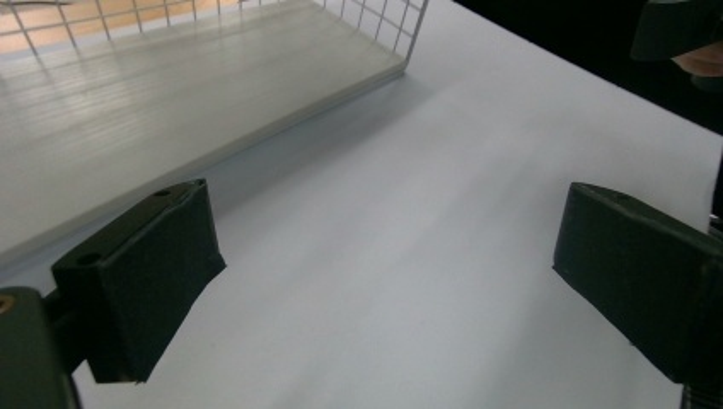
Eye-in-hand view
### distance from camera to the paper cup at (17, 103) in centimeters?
I can't find the paper cup in this picture.

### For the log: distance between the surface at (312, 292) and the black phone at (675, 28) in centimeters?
I don't see the black phone anywhere in the frame.

